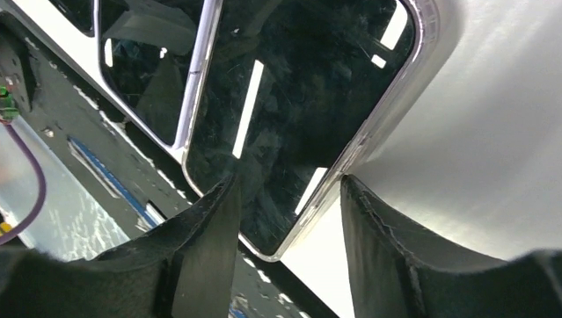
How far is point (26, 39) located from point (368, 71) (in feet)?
0.986

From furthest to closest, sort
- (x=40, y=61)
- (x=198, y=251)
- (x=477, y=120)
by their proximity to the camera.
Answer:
(x=40, y=61), (x=477, y=120), (x=198, y=251)

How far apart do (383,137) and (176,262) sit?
0.278 ft

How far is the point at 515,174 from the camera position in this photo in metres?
0.108

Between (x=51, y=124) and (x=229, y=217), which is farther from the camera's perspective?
(x=51, y=124)

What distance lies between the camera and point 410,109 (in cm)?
12.0

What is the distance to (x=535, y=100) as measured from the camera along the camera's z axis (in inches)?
3.77

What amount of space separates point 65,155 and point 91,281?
0.351m

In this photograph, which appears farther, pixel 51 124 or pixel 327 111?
pixel 51 124

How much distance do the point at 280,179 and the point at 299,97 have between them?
0.042m

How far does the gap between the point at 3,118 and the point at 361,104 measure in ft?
1.298

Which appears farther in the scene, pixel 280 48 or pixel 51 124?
pixel 51 124

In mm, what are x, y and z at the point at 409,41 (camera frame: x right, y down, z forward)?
(37, -34, 106)

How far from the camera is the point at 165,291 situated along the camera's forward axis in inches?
2.59

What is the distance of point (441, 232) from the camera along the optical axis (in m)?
0.133

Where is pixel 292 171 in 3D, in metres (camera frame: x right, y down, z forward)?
(0.005, 0.005, 0.157)

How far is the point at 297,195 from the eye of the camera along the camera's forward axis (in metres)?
0.162

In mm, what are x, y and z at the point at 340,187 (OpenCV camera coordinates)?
(24, 11, 150)

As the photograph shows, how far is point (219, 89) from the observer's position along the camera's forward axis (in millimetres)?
164

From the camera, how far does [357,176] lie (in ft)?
0.478

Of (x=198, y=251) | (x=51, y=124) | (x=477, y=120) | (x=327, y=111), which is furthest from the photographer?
(x=51, y=124)

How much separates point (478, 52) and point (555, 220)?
2.09 inches

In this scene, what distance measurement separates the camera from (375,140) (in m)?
0.133
